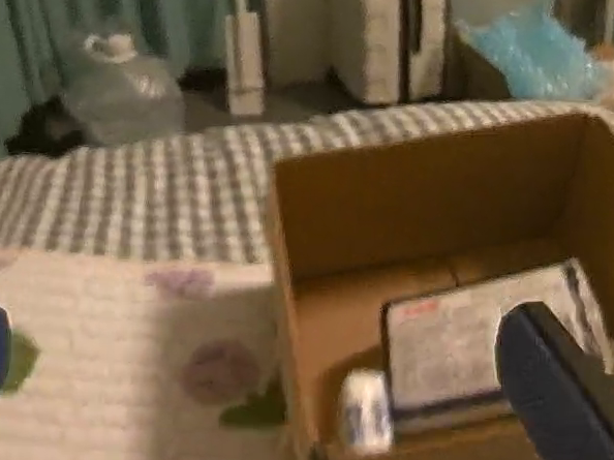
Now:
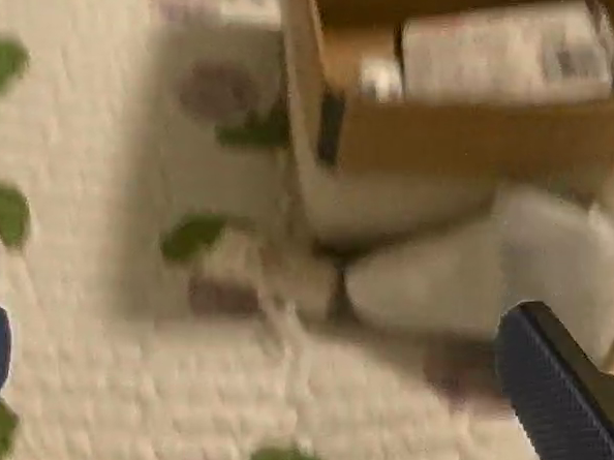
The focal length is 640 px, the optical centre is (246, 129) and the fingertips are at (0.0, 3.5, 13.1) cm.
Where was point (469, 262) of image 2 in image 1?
out of view
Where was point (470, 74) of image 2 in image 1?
[453, 359]
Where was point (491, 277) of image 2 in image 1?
out of view
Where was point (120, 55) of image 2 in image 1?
[122, 338]
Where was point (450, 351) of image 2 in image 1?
out of view
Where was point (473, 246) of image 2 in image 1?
out of view
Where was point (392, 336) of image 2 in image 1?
out of view
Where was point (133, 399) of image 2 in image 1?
out of view
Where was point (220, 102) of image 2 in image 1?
[221, 383]
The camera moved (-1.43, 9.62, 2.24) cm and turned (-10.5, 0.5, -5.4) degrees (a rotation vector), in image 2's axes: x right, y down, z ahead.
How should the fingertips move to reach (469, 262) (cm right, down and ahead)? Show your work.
Same point in image 1: out of view, so can't triangulate
Depth by eye ≈ 23.9 cm
Right of the camera ≈ 8.9 cm
Down from the camera ≈ 5.3 cm
From the fingertips = (right, down, depth) - fingertips = (8.9, 5.3, 23.9) - (0.0, 3.5, 13.1) = (8.9, 1.8, 10.8) cm
Would the fingertips close on that exact spot? no
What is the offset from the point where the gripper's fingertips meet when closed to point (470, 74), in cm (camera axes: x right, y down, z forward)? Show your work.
Same point in image 1: (453, 359)
Lens distortion: too large to triangulate
Depth by eye ≈ 29.1 cm
Right of the camera ≈ 10.7 cm
Down from the camera ≈ -2.6 cm
From the fingertips = (right, down, depth) - fingertips = (10.7, -2.6, 29.1) - (0.0, 3.5, 13.1) = (10.7, -6.1, 16.0) cm
Would the fingertips close on that exact spot? no
